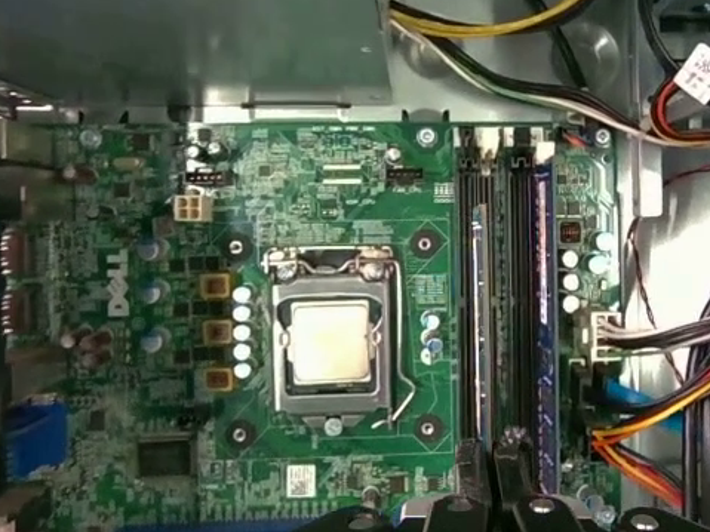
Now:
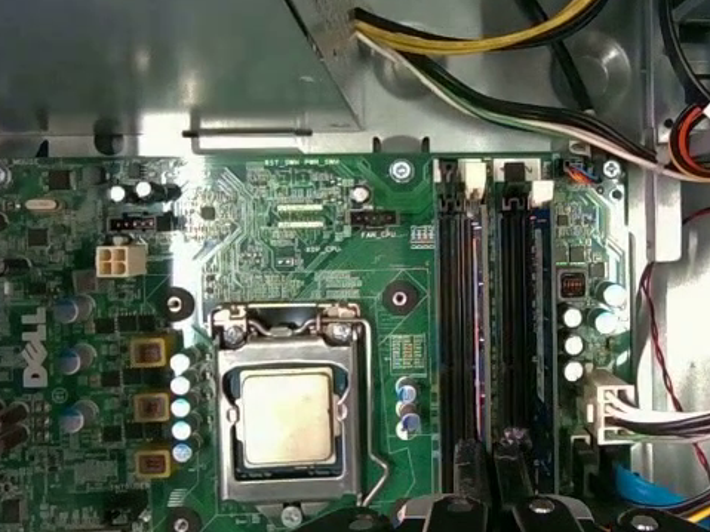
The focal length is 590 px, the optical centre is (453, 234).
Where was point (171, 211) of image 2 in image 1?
[232, 169]
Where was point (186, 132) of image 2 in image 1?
[244, 104]
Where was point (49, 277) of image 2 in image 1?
[131, 224]
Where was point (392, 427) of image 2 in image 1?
[417, 353]
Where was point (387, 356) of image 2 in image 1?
[414, 293]
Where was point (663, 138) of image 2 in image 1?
[646, 111]
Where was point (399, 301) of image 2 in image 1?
[424, 246]
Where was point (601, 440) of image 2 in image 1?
[594, 358]
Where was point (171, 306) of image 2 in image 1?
[232, 248]
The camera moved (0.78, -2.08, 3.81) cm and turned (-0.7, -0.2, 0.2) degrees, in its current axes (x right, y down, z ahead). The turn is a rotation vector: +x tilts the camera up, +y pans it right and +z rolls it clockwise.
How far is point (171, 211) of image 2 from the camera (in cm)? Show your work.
Same point in image 1: (232, 169)
Lens distortion: small
Without the rotation = (232, 169) rotated by (0.7, 0.2, -0.2) degrees = (234, 163)
Disparity in x = 234 − 171 = 63 px
Pixels from centre = 234 − 453 = -219 px
Depth = (focal length × move right − pixels from centre × move ahead) ÷ disparity = (590 × 0.78 − (-219) × 3.81) ÷ 63 = (460.2 − (-834.39)) ÷ 63 = 1294.59 ÷ 63 = 20.5 cm
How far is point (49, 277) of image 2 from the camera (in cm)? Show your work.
Same point in image 1: (131, 224)
Lens distortion: small
Without the rotation = (131, 224) rotated by (0.7, 0.2, -0.2) degrees = (134, 218)
Disparity in x = 134 − 49 = 85 px
Pixels from centre = 134 − 453 = -319 px
Depth = (focal length × move right − pixels from centre × move ahead) ÷ disparity = (590 × 0.78 − (-319) × 3.81) ÷ 85 = (460.2 − (-1215.39)) ÷ 85 = 1675.59 ÷ 85 = 19.7 cm
